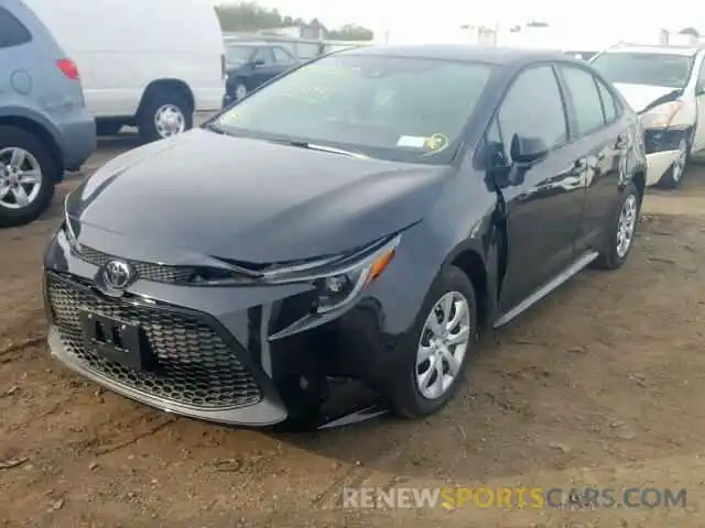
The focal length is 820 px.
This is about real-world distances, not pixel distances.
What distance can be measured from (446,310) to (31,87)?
429 centimetres

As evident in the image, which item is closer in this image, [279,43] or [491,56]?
[491,56]

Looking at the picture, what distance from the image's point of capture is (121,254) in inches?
120

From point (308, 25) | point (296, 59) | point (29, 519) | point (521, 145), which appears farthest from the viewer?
point (308, 25)

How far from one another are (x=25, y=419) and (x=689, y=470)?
273cm

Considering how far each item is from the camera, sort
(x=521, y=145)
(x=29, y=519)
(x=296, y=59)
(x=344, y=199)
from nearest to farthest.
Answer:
(x=29, y=519) < (x=344, y=199) < (x=521, y=145) < (x=296, y=59)

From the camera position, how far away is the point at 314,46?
79.9 feet

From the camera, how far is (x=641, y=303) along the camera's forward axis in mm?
5277

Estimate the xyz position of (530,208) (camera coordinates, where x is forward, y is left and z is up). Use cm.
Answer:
(411, -89, 28)

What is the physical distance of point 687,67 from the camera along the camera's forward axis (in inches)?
391

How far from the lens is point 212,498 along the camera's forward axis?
9.71 ft

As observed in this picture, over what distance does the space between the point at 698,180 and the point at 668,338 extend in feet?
19.9

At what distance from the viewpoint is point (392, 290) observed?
309cm

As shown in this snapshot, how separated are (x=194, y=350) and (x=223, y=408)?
25 centimetres

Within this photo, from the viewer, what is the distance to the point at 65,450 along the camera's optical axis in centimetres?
321

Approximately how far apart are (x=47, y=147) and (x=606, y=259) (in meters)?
4.32

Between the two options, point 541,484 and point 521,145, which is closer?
point 541,484

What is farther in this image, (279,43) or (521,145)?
(279,43)

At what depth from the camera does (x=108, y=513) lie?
2.86 meters

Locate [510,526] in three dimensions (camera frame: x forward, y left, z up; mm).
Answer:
(2920, -564, -938)

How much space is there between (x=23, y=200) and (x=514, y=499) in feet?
15.5

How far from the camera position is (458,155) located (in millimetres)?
3736

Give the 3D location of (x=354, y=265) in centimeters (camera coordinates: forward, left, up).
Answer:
(303, -1, -1)
